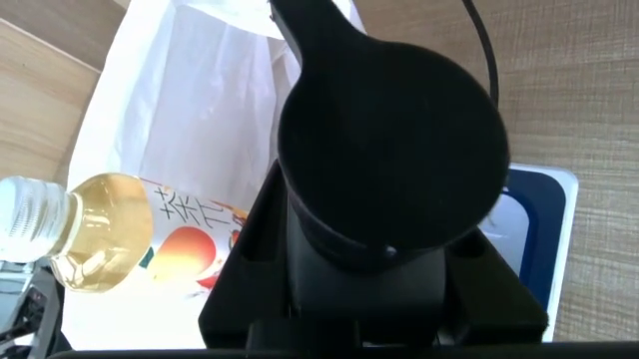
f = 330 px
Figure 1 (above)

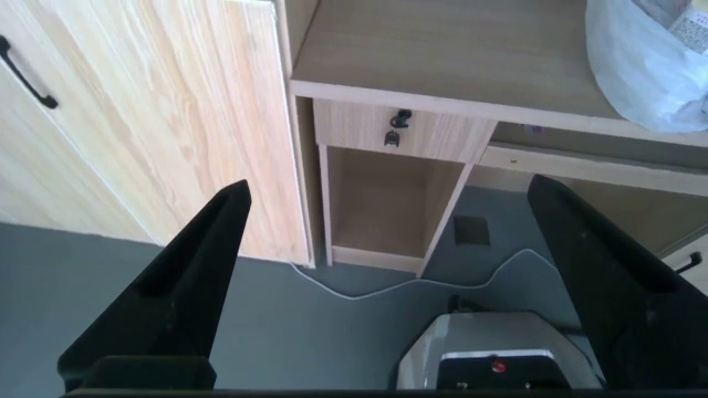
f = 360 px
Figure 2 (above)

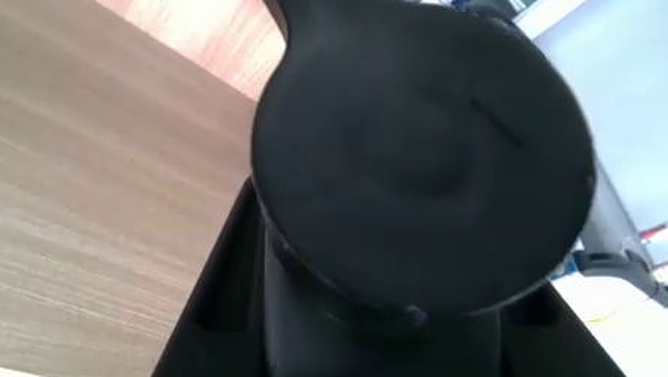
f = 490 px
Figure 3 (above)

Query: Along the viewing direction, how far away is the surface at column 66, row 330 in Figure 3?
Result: Approx. 39.9 cm.
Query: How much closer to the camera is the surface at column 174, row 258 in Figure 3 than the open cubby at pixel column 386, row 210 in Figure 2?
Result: 58.7 cm.
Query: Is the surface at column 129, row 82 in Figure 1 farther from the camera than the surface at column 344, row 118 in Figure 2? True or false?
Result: False.
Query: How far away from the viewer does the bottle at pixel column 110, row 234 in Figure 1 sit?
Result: Approx. 16.9 cm.
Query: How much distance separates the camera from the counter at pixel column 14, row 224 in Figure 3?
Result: Approx. 41.1 cm.
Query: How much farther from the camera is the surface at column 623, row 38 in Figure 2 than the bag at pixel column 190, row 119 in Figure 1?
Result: 17.6 cm.
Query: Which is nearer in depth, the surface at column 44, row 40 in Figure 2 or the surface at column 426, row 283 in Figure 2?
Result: The surface at column 44, row 40 in Figure 2.
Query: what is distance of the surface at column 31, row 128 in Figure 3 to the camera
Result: Approx. 47.1 cm.
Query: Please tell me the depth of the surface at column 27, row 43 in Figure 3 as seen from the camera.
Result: Approx. 52.3 cm.
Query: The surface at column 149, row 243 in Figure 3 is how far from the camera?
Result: Approx. 50.2 cm.
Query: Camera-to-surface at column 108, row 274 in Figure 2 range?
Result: Approx. 109.7 cm.
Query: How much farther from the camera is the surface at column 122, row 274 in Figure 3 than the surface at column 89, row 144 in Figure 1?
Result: 19.1 cm.
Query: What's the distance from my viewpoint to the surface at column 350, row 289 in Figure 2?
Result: Approx. 109.2 cm.
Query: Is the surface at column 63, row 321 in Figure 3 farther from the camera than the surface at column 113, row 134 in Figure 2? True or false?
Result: False.
